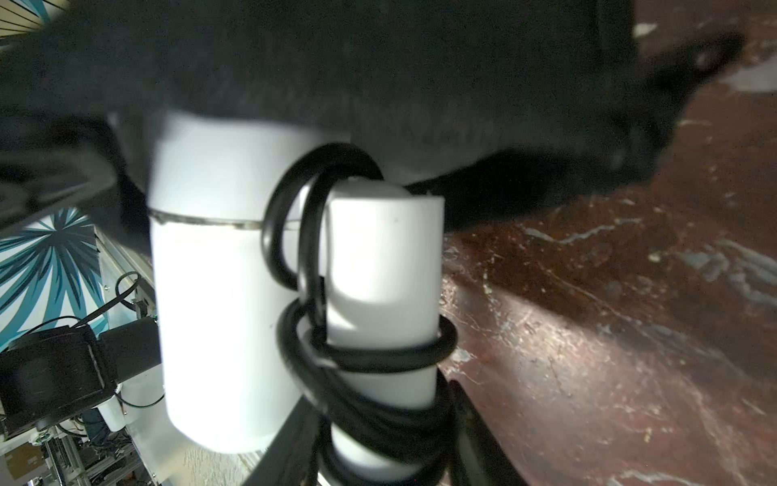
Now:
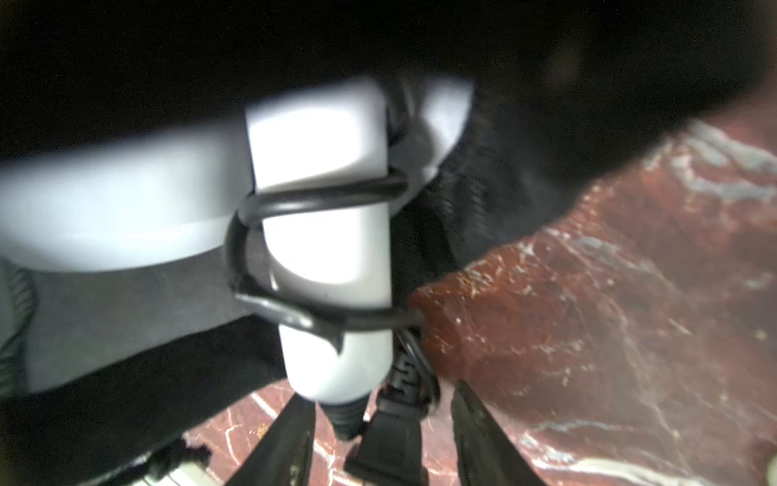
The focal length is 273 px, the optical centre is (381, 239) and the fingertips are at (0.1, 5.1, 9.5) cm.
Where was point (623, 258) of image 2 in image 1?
[693, 346]
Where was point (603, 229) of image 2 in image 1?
[671, 320]
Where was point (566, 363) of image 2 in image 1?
[647, 423]
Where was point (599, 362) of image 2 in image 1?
[677, 426]
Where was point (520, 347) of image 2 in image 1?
[603, 404]
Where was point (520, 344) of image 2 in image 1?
[603, 401]
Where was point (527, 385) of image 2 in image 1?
[611, 436]
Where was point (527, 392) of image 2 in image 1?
[611, 442]
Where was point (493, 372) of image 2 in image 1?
[579, 422]
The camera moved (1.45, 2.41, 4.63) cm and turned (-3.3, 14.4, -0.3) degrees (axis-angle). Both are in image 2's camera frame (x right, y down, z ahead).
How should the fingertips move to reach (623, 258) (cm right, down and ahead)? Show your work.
In image 1: (693, 346)
Lens distortion: small
Without the rotation = (693, 346) rotated by (3.3, -14.4, 0.3) degrees = (564, 310)
Disparity in x = 564 - 623 = -59 px
Pixels from centre = 564 - 381 = 183 px
Depth = (focal length * move right - pixels from centre * move ahead) / disparity = (273 * 1.45 - 183 * 4.63) / (-59) = (395.85 - 847.29) / (-59) = -451.44 / (-59) = 7.7 cm
Right of the camera = (x - centre x) * depth / focal length = (623 - 381) * 7.7 / 273 = 6.8 cm
Down from the camera = (y - centre y) * depth / focal length = (258 - 239) * 7.7 / 273 = 0.5 cm
From the fingertips = (right, down, depth) - fingertips = (6.8, 0.5, 7.7) - (0.1, 5.1, 9.5) = (6.7, -4.6, -1.8) cm
Between the fingers? no
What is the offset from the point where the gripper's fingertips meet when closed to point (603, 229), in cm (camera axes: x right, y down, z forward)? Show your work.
In image 1: (671, 320)
Lens distortion: small, but non-square pixels can throw off triangulation
Depth by eye ~ 7.5 cm
Right of the camera = (x - centre x) * depth / focal length = (603 - 381) * 7.5 / 273 = 6.1 cm
Down from the camera = (y - centre y) * depth / focal length = (229 - 239) * 7.5 / 273 = -0.3 cm
From the fingertips = (right, down, depth) - fingertips = (6.1, -0.3, 7.5) - (0.1, 5.1, 9.5) = (6.0, -5.4, -2.0) cm
Between the fingers? no
